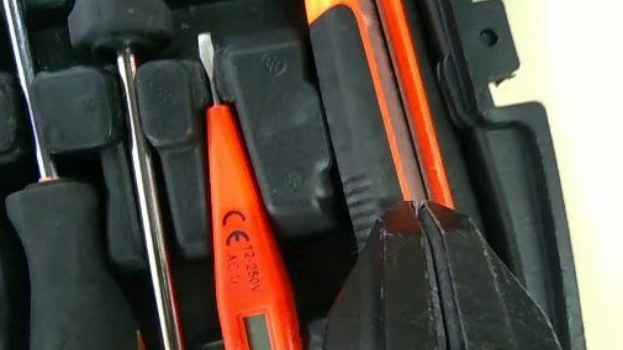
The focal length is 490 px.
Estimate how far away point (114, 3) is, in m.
0.108
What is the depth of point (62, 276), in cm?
10.2
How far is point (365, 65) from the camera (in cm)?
11.0
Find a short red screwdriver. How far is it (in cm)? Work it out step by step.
Pixel: (249, 303)
Endpoints: (214, 259), (277, 247)
Size in pixels = sqrt((277 - 214)^2 + (259 - 247)^2) = 64 px
Real size ≈ 1.4 cm
Distance from the camera = focal length * real size / size in pixels = 490 * 1.4 / 64 = 10.7 cm
